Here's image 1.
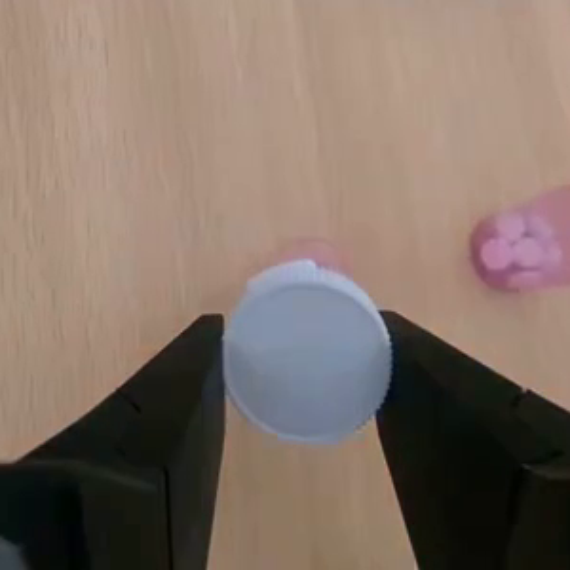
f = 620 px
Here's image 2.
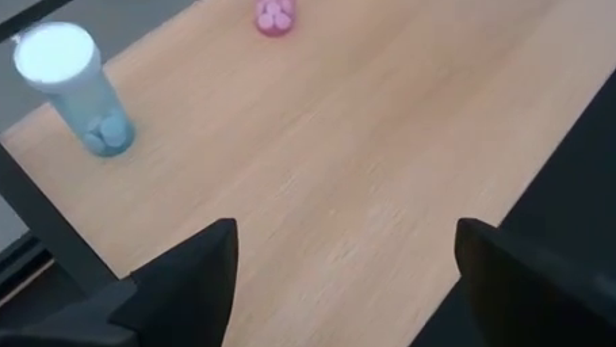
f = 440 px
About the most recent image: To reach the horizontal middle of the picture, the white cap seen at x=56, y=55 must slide right.
